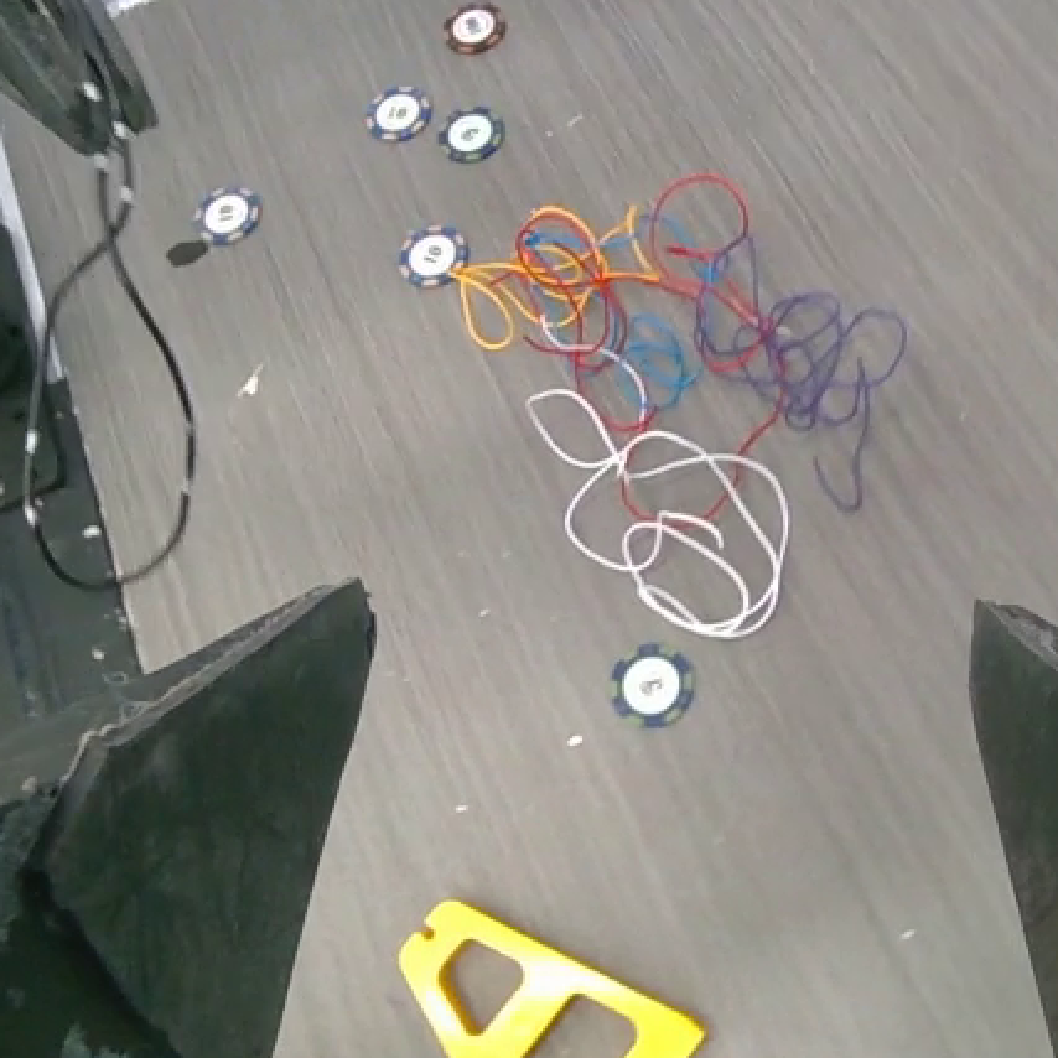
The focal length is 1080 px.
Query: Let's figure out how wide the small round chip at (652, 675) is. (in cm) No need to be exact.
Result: 4 cm
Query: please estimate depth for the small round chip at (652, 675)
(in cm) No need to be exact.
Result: 52 cm
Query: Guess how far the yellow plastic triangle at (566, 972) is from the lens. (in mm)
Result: 462 mm
